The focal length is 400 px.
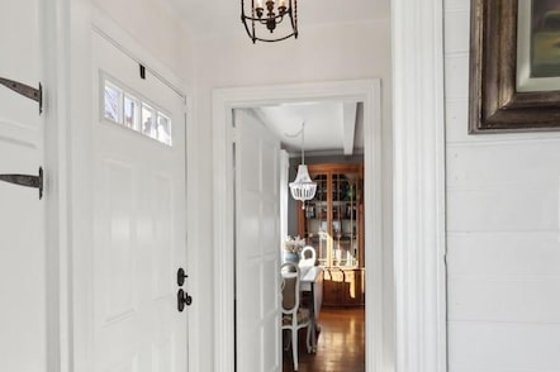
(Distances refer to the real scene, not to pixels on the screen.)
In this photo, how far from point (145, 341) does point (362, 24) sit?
193 centimetres

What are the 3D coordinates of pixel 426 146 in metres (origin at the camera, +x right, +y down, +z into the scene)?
(0.27, -0.07, 0.76)

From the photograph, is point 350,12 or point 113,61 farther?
point 350,12

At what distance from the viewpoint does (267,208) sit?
9.86ft

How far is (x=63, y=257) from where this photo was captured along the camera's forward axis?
1033mm

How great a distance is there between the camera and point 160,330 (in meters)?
1.86

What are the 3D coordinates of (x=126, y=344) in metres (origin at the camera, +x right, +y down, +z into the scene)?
(-0.63, 0.65, 1.56)

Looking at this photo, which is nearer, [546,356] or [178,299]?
[546,356]

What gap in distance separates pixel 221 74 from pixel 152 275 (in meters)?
1.22

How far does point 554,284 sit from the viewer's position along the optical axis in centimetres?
71

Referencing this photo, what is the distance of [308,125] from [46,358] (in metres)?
3.87

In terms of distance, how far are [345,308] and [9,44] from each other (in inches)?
223

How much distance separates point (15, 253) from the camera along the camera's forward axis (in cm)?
93

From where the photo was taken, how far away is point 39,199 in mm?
1018

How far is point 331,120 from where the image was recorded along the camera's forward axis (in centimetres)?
438

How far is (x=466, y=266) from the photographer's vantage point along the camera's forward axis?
28.9 inches

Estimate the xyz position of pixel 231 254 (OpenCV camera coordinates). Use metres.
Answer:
(-0.29, 0.41, 2.32)

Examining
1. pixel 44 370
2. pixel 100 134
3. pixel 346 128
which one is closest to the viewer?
pixel 44 370

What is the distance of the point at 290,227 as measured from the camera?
6680mm

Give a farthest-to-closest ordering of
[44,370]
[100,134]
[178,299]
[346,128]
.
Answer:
1. [346,128]
2. [178,299]
3. [100,134]
4. [44,370]

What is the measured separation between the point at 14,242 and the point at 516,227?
1082mm

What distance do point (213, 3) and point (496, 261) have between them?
5.96ft

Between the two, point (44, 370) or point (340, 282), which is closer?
point (44, 370)
